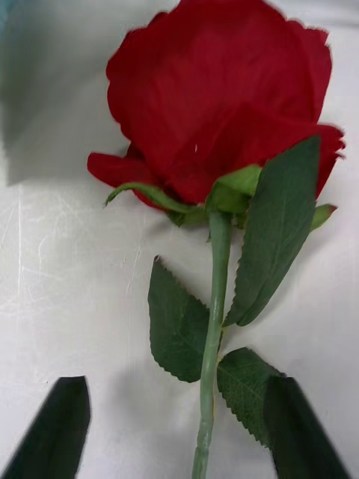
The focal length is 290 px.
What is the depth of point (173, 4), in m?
0.15
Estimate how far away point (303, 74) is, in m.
0.08
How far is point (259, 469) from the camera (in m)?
0.13
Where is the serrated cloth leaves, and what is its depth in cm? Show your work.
Position in the image: (180, 322)
Edge pixels: (149, 319), (208, 319)
Apparent span = 208 − 149 = 59 px
Physical span ≈ 2.5 cm
Depth = focal length × physical span / apparent span = 290 × 2.5 / 59 = 12.3 cm
